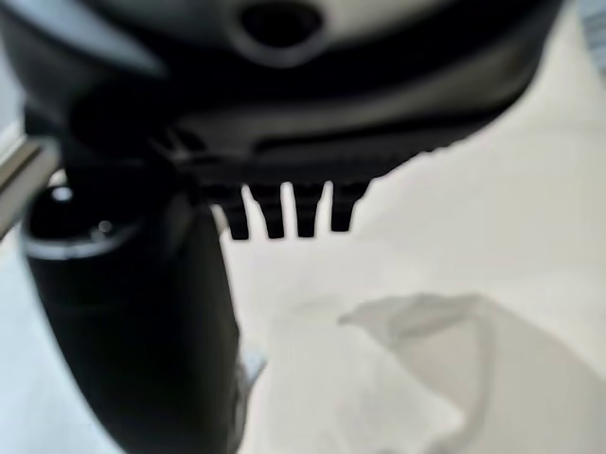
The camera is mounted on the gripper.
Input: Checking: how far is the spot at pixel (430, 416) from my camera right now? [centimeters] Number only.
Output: 21.3
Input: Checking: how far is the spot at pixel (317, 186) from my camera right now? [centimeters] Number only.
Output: 14.6
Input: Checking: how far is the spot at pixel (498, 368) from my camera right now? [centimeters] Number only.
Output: 20.0
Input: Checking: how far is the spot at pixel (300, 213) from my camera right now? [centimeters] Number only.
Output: 16.9
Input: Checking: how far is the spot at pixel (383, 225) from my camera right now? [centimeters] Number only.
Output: 34.0
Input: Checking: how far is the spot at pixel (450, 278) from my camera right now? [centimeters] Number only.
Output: 25.6
